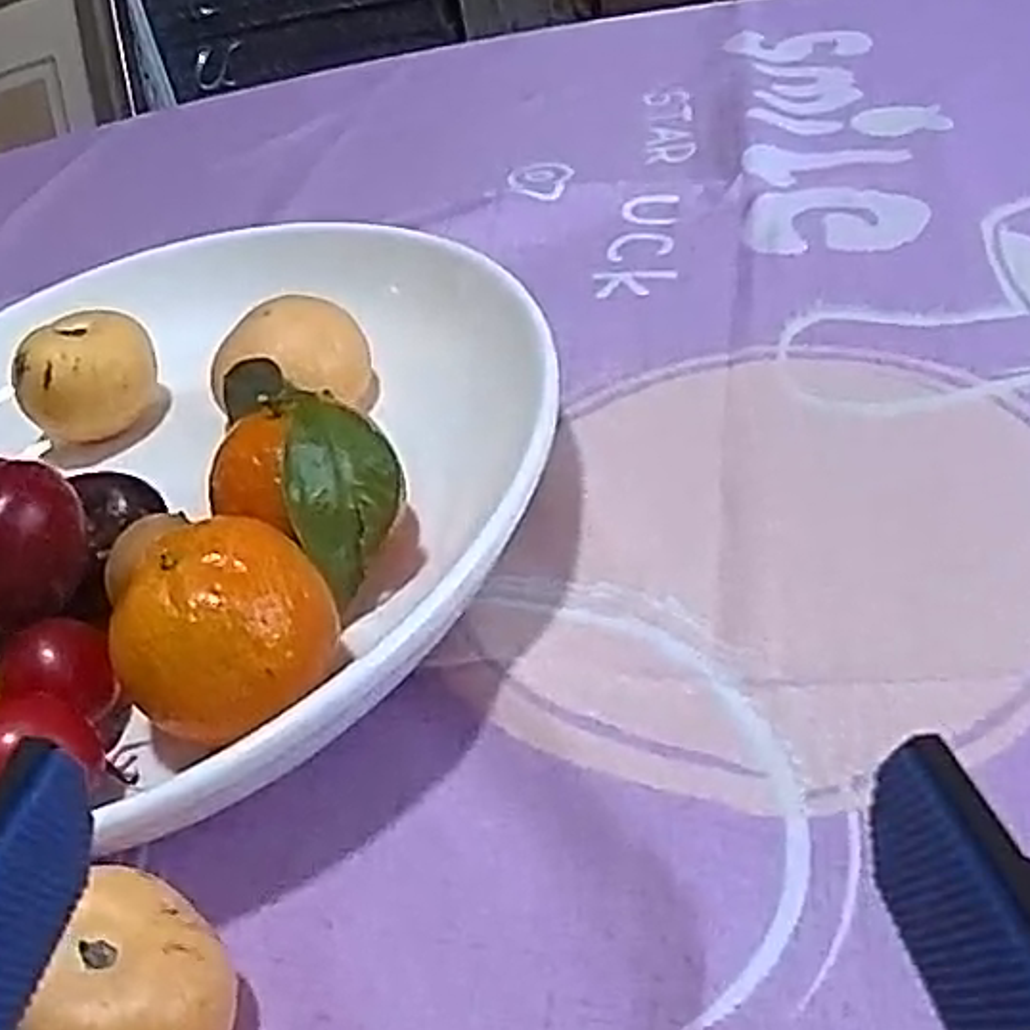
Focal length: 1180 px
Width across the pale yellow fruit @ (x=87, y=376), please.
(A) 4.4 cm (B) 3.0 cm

(A) 4.4 cm

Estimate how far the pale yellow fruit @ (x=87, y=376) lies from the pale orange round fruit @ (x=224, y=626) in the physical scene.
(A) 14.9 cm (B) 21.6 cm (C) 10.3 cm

(A) 14.9 cm

